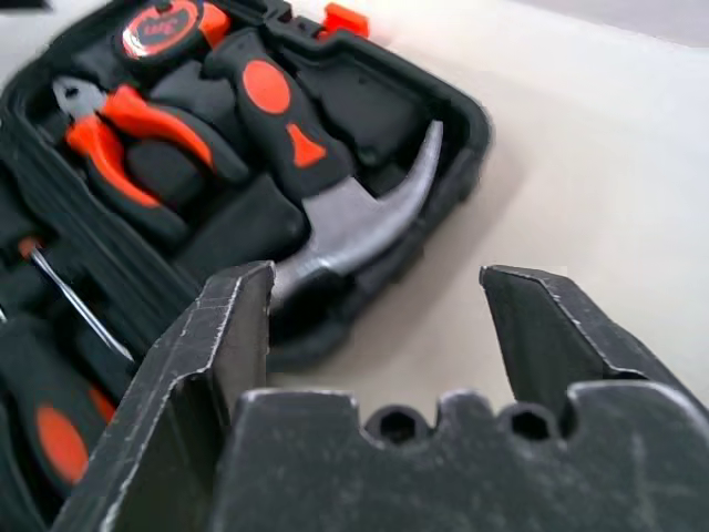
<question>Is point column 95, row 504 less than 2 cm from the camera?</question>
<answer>No.</answer>
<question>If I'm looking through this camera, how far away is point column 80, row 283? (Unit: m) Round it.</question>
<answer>0.18 m.</answer>
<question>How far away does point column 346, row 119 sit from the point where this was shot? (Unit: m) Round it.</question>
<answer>0.19 m.</answer>
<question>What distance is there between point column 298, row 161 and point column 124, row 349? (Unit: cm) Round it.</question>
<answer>10 cm.</answer>
